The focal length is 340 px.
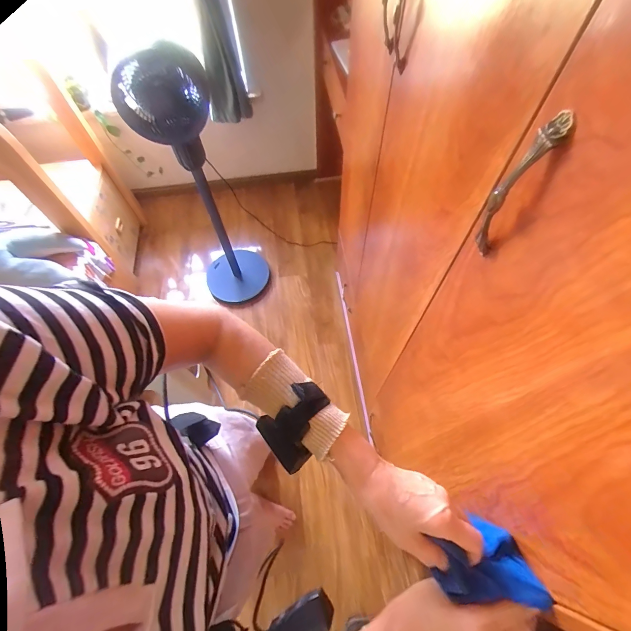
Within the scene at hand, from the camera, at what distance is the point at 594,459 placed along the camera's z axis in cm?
25.4

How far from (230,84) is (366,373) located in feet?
4.44

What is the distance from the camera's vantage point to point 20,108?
1289 millimetres

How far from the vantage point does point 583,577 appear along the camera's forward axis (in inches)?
11.01

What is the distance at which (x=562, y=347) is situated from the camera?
272 mm

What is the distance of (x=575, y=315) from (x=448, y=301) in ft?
0.69

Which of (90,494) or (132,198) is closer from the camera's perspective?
(90,494)

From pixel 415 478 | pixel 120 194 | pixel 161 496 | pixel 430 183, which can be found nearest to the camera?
pixel 161 496

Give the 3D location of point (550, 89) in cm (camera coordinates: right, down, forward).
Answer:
(17.6, -17.0, 25.2)

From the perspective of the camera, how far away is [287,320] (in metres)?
1.70

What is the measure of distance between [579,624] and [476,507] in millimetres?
164

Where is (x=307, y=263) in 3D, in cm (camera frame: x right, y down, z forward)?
(-4.4, -30.0, 192.7)

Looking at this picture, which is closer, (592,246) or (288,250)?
(592,246)

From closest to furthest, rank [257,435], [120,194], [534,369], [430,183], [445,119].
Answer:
[534,369] → [445,119] → [430,183] → [257,435] → [120,194]

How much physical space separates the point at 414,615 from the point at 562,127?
43.4 centimetres

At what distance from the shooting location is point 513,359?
0.34 metres

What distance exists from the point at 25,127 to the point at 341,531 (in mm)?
2010

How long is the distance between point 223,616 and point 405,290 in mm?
564

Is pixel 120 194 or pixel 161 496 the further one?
pixel 120 194

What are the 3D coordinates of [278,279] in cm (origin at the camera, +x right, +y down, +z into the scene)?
(-19.7, -19.2, 178.5)

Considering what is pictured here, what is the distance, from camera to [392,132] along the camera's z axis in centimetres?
62.6

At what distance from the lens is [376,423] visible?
112.3 cm

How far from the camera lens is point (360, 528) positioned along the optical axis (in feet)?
3.87
